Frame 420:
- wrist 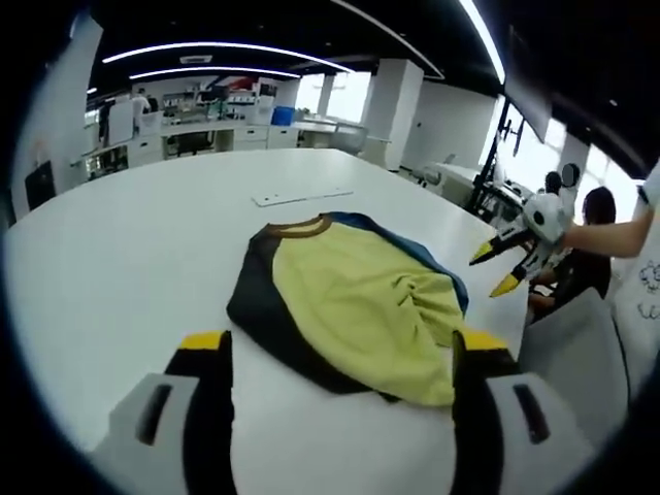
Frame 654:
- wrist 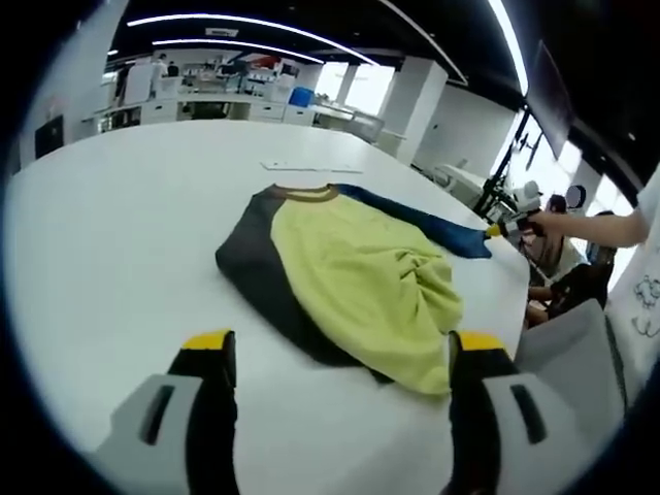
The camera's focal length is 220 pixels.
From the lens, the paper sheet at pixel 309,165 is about 0.54 m away.
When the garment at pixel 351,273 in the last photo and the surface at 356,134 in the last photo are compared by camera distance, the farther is the surface at 356,134 in the last photo.
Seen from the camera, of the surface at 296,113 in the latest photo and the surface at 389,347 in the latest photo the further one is the surface at 296,113 in the latest photo.
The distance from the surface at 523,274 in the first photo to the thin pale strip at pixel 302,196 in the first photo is 0.52 m.
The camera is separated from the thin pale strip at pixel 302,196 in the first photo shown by 0.55 m.
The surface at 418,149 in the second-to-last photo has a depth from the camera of 4.76 m.
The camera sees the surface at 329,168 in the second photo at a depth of 0.56 m.
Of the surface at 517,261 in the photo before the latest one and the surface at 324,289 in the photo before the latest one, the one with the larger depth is the surface at 517,261 in the photo before the latest one.
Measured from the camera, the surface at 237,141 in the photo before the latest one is 1.96 m away.
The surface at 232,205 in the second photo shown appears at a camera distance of 0.30 m.
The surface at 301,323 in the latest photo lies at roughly 0.18 m from the camera.
